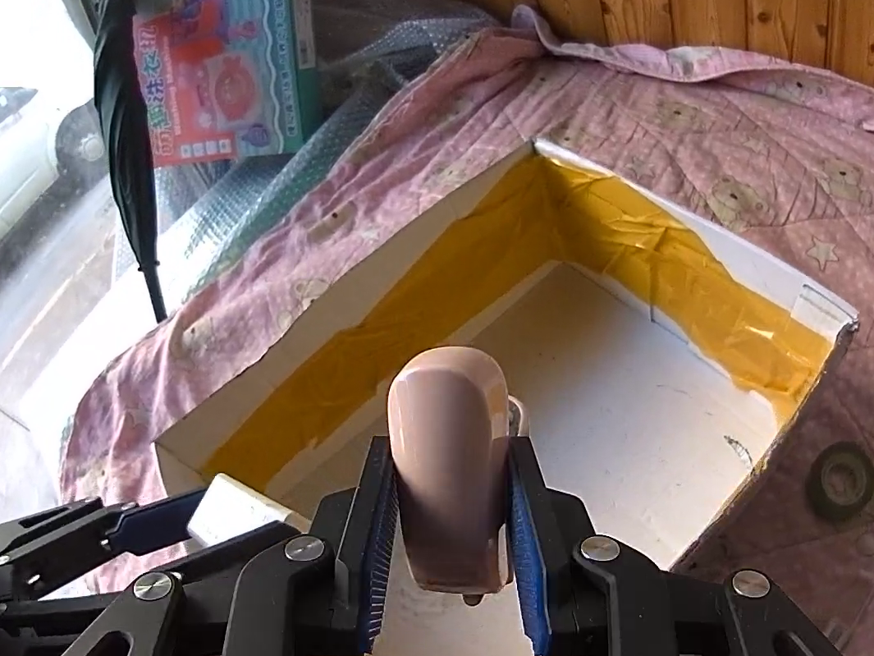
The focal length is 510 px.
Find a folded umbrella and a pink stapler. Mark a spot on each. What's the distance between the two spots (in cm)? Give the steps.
Folded umbrella: at (123, 121), depth ≈ 49.9 cm
Pink stapler: at (447, 458), depth ≈ 10.3 cm
Gap in the image plane ≈ 48.5 cm
Depth gap = 49.9 − 10.3 = 39.6 cm
Distance = √(gap in the image plane² + depth gap²) = √(48.5² + 39.6²) = 62.6 cm
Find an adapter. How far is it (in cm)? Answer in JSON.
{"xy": [234, 507], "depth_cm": 16.5}
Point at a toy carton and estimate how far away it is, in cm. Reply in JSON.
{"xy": [221, 15], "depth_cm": 53.2}
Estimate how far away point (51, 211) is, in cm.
320.1
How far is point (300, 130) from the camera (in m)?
0.605
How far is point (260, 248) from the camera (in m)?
0.521
